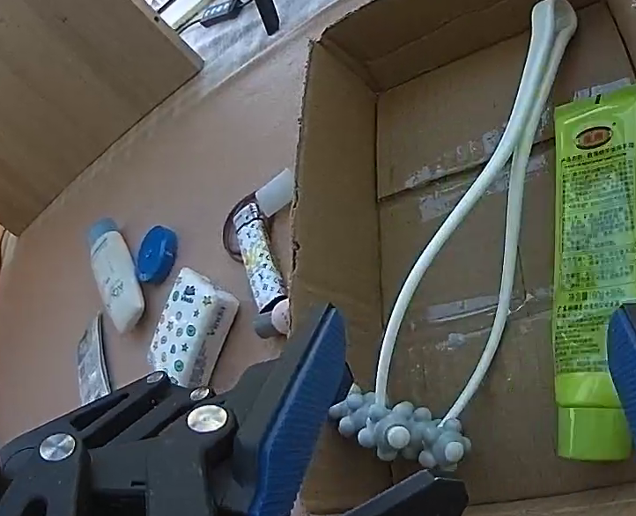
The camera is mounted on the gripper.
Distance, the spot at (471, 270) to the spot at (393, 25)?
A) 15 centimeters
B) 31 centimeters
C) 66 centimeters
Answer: A
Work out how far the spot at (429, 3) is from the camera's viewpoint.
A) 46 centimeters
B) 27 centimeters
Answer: B
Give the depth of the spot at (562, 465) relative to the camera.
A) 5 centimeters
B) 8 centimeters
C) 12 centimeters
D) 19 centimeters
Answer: D
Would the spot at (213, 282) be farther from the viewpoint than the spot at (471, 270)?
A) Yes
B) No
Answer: A
